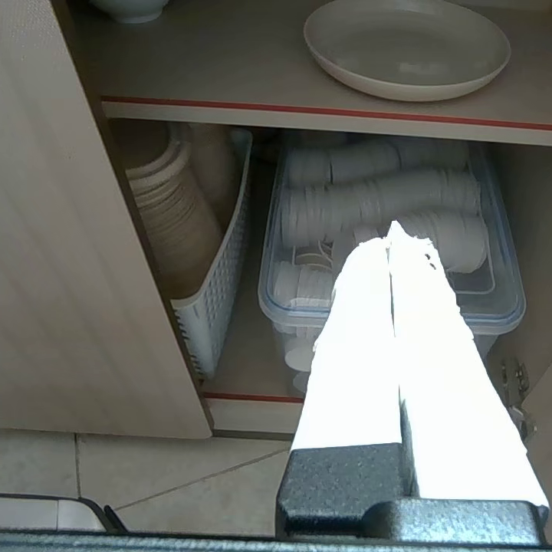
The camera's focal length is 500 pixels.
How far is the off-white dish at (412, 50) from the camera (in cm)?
49.0
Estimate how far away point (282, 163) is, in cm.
69.7
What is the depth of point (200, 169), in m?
0.604
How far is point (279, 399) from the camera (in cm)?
67.8
